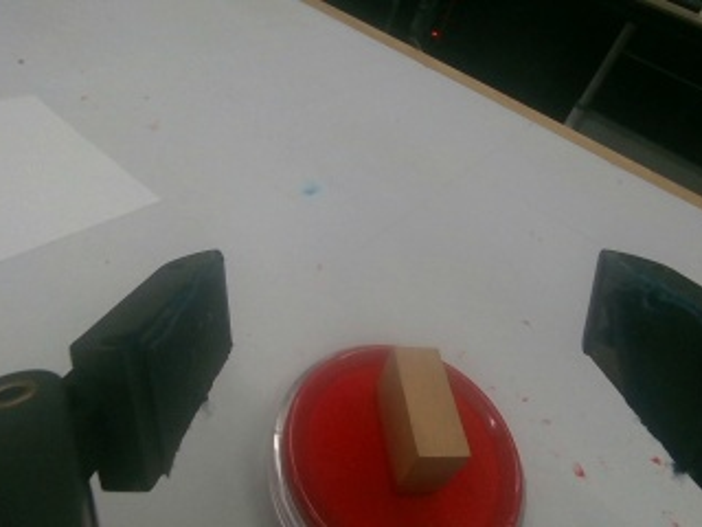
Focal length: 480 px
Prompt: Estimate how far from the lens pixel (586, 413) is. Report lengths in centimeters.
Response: approximately 19.4 centimeters

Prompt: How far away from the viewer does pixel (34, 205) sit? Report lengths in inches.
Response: approximately 7.9 inches

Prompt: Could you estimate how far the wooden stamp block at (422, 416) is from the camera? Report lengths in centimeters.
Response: approximately 12.9 centimeters

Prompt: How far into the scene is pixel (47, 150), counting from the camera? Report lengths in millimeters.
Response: approximately 230 millimeters

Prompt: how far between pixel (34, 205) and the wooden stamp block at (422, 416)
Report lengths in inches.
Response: approximately 7.1 inches

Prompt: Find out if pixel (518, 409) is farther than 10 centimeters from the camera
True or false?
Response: true

